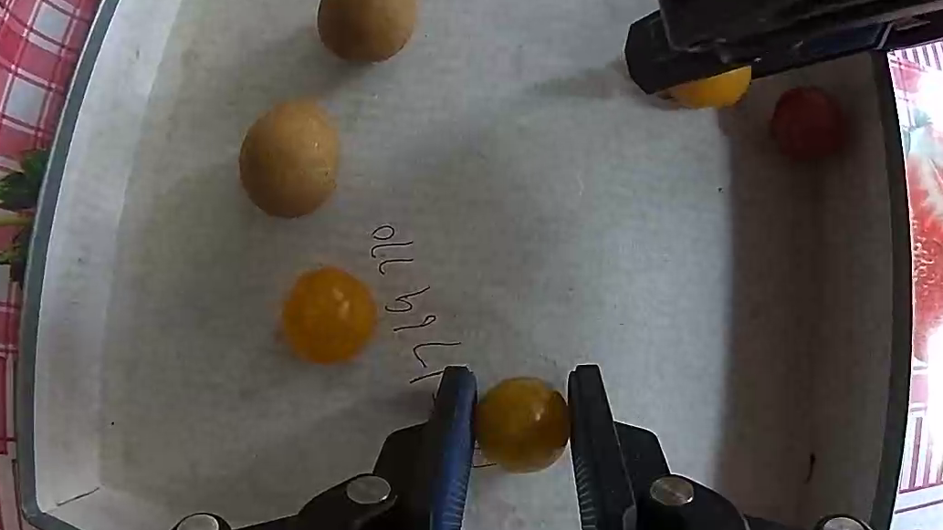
**Question:** Pick the nearer of the white tray at (560, 222) and the yellow cherry tomato at (327, 316).
**Answer:** the yellow cherry tomato

**Question:** Quick check: width of the yellow cherry tomato at (327, 316)?
**Answer:** approximately 2.0 centimetres

